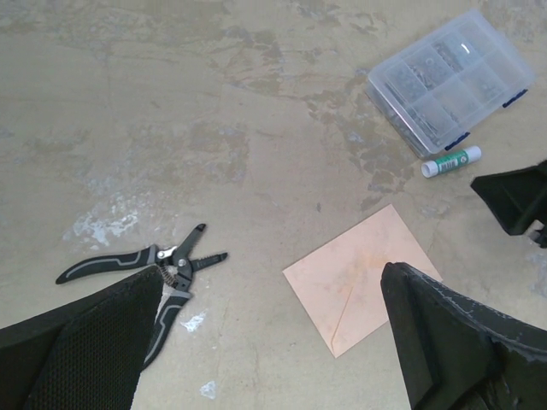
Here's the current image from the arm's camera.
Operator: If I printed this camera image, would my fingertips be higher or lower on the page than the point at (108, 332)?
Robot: higher
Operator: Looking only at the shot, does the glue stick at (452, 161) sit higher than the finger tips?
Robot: yes
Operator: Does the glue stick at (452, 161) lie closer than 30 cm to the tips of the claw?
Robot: no
